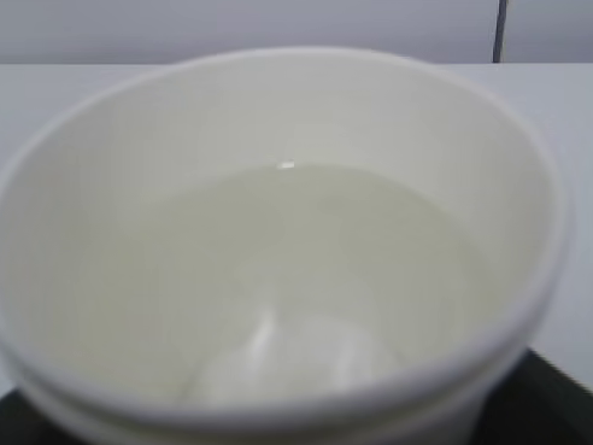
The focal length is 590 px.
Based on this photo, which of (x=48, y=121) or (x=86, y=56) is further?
(x=86, y=56)

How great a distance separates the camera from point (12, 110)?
0.30 metres

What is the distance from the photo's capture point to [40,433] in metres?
0.08

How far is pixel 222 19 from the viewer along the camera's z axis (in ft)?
1.05

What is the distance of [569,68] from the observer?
0.926 feet

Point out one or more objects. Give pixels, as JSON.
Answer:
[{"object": "cup", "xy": [271, 258]}]

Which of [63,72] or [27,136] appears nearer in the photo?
[27,136]

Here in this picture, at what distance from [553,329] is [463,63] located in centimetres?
18.5

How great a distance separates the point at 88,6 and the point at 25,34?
4.9cm

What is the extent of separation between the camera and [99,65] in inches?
13.40

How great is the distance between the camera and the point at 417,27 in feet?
0.99

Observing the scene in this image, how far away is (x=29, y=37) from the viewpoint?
1.157 ft

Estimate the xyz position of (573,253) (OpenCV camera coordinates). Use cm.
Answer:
(8.5, 1.0, 18.4)

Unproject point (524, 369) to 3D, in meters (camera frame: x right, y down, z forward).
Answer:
(0.034, 0.022, 0.089)

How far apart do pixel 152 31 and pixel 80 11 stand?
1.67 inches

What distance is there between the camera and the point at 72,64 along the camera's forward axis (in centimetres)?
34.6

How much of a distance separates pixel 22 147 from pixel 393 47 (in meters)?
0.19
